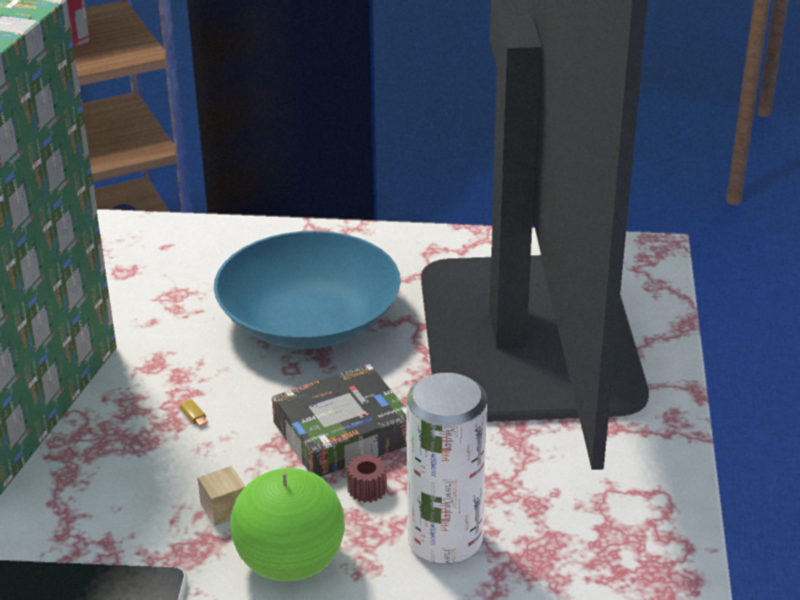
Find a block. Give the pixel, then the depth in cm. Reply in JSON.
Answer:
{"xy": [219, 493], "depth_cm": 107.5}

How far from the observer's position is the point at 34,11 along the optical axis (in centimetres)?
106.2

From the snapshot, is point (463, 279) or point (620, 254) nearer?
point (620, 254)

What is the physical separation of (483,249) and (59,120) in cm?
43.4

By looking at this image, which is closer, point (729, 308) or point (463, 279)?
point (463, 279)

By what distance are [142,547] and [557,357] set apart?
37.1 cm

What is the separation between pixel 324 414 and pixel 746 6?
2828 millimetres

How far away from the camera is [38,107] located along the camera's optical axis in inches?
42.04

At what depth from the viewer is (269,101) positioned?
8.313 feet

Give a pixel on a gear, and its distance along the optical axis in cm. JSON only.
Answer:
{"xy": [367, 478], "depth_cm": 109.4}

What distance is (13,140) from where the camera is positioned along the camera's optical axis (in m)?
1.043

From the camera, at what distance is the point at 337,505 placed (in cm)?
102.4

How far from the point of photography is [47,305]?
113.1 cm

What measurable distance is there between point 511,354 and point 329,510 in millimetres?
276

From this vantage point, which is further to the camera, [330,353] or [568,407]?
[330,353]

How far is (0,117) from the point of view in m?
1.022

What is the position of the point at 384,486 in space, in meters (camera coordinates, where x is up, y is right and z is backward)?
(-0.136, -0.011, -1.105)

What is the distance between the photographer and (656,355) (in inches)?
49.04

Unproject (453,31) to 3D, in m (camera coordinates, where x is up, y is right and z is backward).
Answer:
(0.639, 0.127, -3.597)
